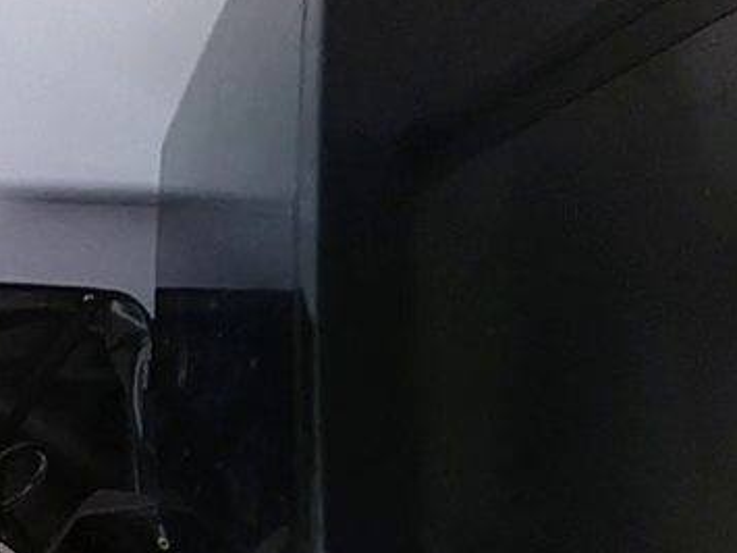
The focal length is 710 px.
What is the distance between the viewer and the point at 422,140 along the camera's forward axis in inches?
4.74

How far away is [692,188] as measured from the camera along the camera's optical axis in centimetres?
14.3

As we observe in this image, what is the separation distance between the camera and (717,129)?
149mm

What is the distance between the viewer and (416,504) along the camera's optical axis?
110 mm

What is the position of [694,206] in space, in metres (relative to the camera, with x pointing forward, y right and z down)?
(0.142, 0.069, -0.016)

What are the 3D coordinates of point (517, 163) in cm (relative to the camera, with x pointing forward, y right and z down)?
(12.7, 2.7, -2.1)

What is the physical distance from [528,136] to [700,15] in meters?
0.069

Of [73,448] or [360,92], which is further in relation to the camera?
[73,448]

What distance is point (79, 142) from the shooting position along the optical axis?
605 millimetres

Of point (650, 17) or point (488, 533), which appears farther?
point (650, 17)

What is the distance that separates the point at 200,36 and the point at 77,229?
1.589ft

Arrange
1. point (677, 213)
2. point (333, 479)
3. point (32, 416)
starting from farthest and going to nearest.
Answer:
1. point (32, 416)
2. point (677, 213)
3. point (333, 479)

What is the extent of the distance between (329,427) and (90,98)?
1.554 ft

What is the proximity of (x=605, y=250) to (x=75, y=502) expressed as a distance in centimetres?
77.5

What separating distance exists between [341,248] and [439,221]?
0.018 metres

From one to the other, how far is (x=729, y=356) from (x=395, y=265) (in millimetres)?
80

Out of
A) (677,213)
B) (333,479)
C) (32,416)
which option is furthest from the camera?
(32,416)

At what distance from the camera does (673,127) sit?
5.66 inches

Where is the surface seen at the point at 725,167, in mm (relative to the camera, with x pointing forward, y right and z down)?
(148, 81, -26)

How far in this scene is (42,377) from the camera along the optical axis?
74.4 centimetres

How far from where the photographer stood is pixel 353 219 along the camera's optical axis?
0.378 feet

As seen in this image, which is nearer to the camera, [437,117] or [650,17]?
[437,117]

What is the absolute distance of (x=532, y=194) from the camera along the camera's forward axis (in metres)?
0.127
